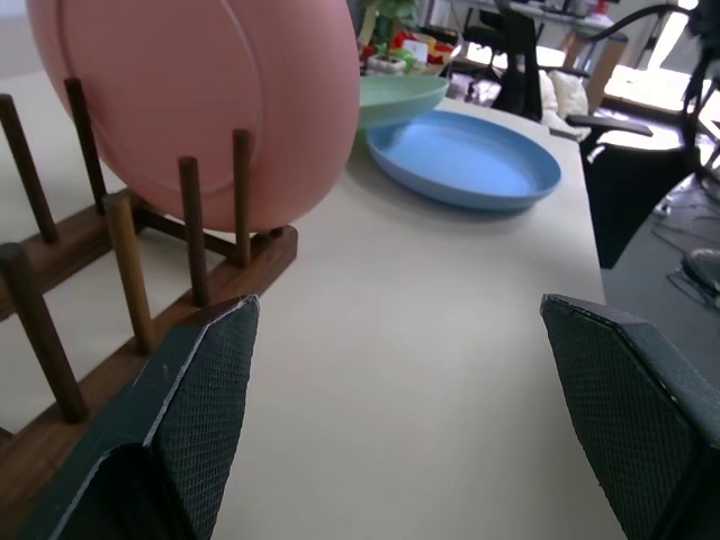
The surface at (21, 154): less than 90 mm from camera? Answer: no
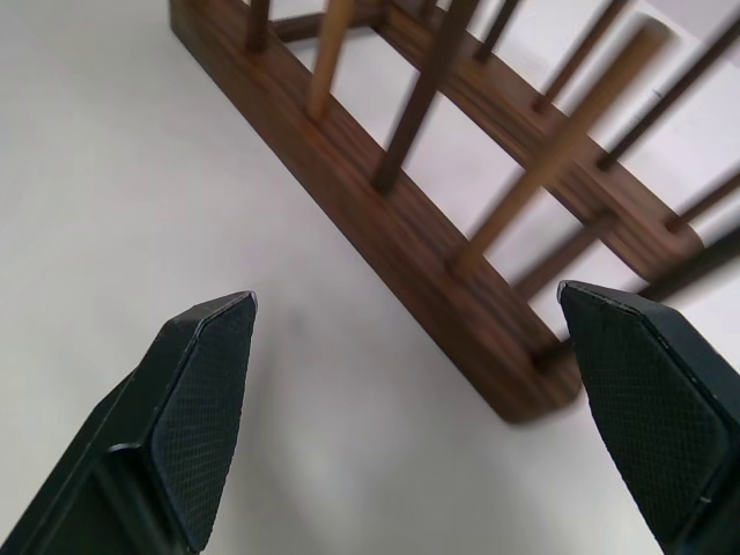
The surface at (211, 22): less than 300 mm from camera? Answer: yes
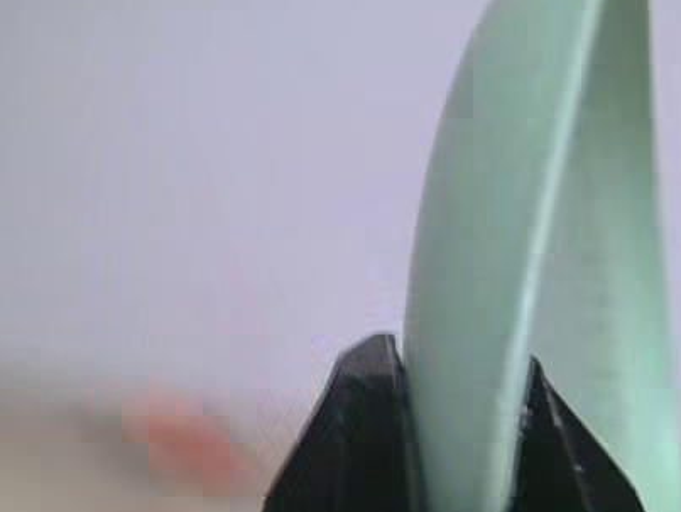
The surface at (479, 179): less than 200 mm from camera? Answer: yes
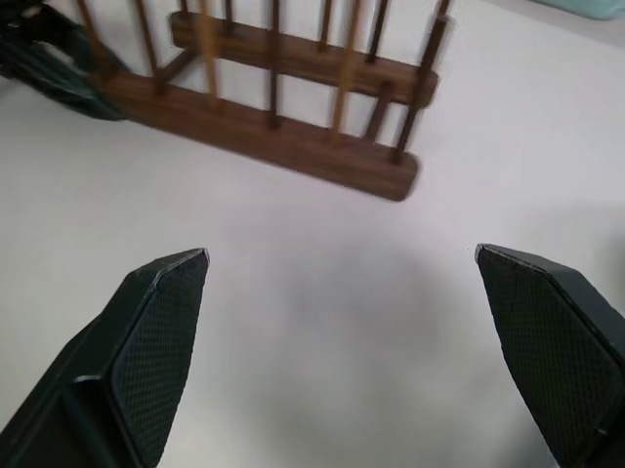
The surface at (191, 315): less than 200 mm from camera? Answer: yes
